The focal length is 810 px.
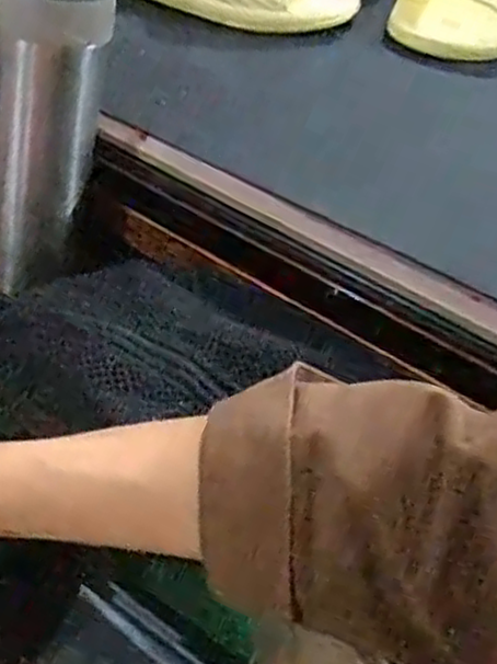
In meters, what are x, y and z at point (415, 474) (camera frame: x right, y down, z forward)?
(0.059, 0.050, 0.299)

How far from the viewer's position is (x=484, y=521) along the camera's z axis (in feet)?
0.958

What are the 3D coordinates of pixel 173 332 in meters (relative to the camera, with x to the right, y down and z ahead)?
(-0.049, 0.000, 0.519)

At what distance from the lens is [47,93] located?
1.467 feet

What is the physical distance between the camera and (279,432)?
0.312 meters

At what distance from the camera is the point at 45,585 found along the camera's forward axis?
1.203ft

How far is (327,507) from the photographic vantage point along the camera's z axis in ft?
1.003

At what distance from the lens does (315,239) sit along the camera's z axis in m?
0.464

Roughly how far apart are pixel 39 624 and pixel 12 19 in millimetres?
304

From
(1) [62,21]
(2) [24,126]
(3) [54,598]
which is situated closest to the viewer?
(3) [54,598]

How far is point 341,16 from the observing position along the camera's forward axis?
62.4 centimetres

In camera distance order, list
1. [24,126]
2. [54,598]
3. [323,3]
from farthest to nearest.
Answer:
[323,3]
[24,126]
[54,598]

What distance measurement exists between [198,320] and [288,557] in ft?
0.755

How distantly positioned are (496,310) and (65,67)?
0.879 ft

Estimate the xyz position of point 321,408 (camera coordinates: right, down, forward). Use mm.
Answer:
(28, 29, 323)

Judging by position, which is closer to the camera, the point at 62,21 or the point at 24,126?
the point at 62,21

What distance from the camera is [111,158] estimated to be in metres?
0.513

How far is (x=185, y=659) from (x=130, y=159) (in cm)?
29.5

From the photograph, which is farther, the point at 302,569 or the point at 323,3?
the point at 323,3

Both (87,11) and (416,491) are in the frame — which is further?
(87,11)

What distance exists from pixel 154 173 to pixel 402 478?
0.279m

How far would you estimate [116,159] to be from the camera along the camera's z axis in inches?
20.17
